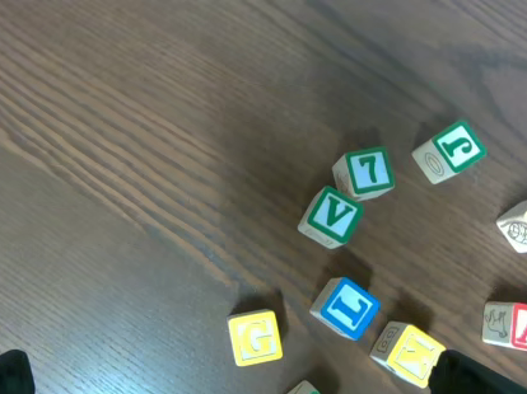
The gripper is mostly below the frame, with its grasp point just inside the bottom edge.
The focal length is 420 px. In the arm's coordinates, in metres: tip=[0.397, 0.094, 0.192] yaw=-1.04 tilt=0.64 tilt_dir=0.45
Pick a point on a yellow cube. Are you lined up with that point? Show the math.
Yellow cube: pixel (252, 326)
Spot straight below the gripper: (209, 326)
Offset right in the picture ~ 0.027 m
Offset up in the picture ~ 0.003 m
Picture right, in the arm's axes = (cos(yaw), sin(yaw)) = (cos(-1.04), sin(-1.04)) = (0.506, -0.862)
Picture up, in the arm's axes = (-sin(yaw), cos(yaw)) = (0.862, 0.506)
Move = offset right * picture right + offset up * picture up = 0.027 * (0.506, -0.862) + 0.003 * (0.862, 0.506) = (0.016, -0.022) m
Target = tip + move = (0.397, 0.094) + (0.016, -0.022) = (0.413, 0.072) m
Length of the move = sqrt(0.016**2 + (-0.022)**2) = 0.027 m
Lined up (within 0.02 m)? 0.027 >= 0.02, so no
